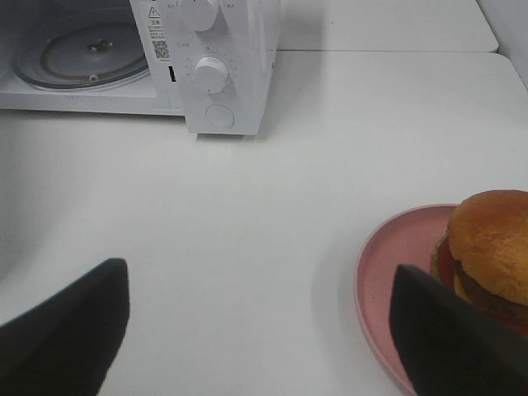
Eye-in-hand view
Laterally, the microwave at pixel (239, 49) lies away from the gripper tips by 24 millimeters to the left.
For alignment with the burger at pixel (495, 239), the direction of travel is right.
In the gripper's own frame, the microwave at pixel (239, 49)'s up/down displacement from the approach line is 53 millimeters up.
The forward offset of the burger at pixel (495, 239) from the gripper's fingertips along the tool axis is 125 millimeters.
